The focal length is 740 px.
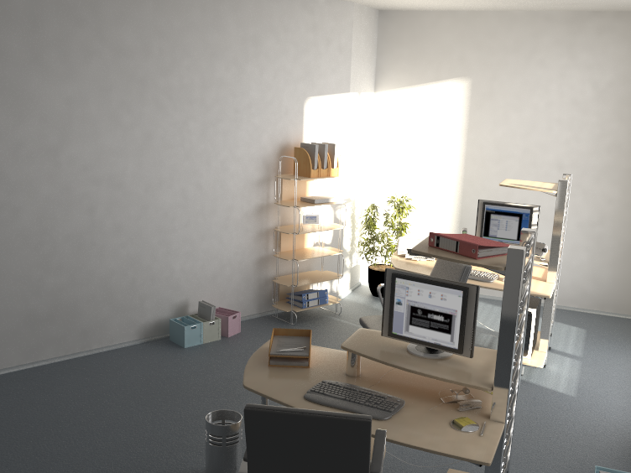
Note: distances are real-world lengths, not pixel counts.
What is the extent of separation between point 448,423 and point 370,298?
4.51 metres

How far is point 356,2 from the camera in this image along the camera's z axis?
7277 mm

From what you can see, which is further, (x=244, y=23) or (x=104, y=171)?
(x=244, y=23)

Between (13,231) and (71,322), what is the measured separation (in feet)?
2.92

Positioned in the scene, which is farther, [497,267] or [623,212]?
[623,212]

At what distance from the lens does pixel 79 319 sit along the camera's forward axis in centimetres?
598

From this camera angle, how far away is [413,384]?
3.86 metres

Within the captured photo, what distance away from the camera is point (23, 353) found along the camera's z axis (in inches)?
225

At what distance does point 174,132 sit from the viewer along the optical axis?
20.5 ft

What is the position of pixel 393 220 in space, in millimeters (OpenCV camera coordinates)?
(811, -160, 7784)

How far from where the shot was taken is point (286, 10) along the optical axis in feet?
22.3

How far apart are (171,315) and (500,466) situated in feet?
12.3

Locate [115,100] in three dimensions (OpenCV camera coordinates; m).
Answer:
(-1.56, -1.06, 5.86)

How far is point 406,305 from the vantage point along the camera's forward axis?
3.85 meters

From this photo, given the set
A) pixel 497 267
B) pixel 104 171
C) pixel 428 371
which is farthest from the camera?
pixel 104 171

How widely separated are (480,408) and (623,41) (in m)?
4.99

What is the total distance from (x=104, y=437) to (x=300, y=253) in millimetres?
2936

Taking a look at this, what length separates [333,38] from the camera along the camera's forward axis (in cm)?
722

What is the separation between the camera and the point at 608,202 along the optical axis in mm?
7497

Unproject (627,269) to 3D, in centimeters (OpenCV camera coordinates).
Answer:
(316, 34, 754)

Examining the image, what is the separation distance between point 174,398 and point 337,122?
3.38m

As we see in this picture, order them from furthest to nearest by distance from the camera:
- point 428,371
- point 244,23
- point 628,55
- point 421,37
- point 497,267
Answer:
1. point 421,37
2. point 628,55
3. point 244,23
4. point 428,371
5. point 497,267

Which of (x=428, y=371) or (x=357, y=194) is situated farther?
(x=357, y=194)
